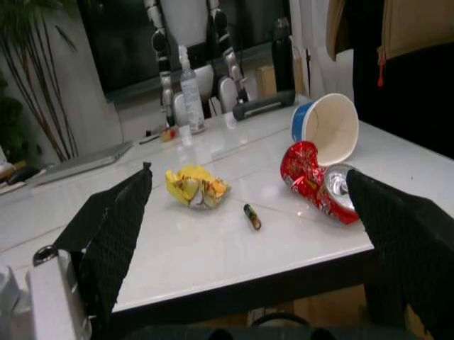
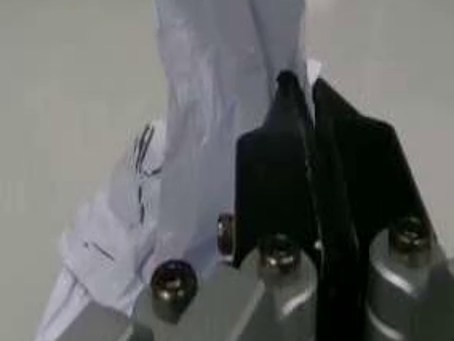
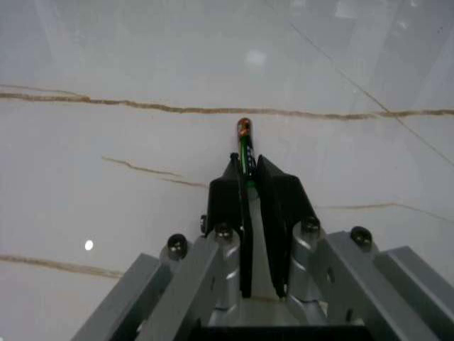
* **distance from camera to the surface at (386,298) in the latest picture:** 5.7 cm
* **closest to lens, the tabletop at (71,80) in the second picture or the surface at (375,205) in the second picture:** the surface at (375,205) in the second picture
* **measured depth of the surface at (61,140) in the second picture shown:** 31.2 cm
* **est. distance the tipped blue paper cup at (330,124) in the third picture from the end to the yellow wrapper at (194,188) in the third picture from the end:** 21.7 cm
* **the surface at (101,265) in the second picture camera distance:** 22.8 cm
